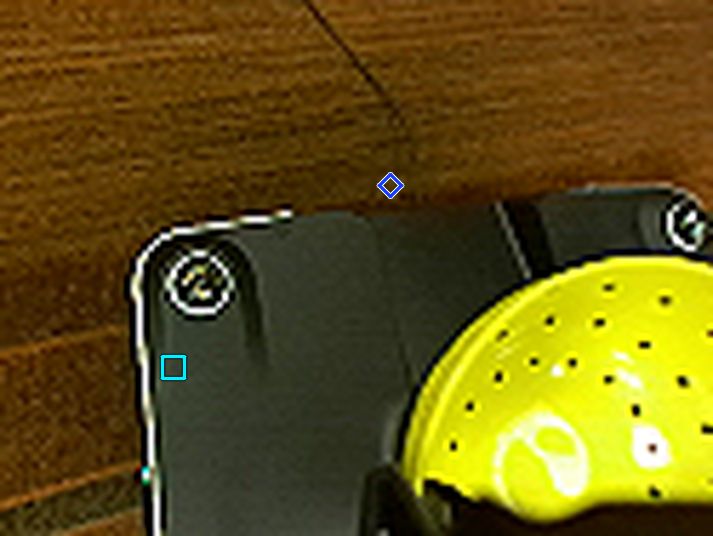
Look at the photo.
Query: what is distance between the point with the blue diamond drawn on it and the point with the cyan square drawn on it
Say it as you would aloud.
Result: forty-four centimetres
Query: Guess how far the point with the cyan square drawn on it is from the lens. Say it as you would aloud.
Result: forty-two centimetres
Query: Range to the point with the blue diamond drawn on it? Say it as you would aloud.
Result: seventy-six centimetres
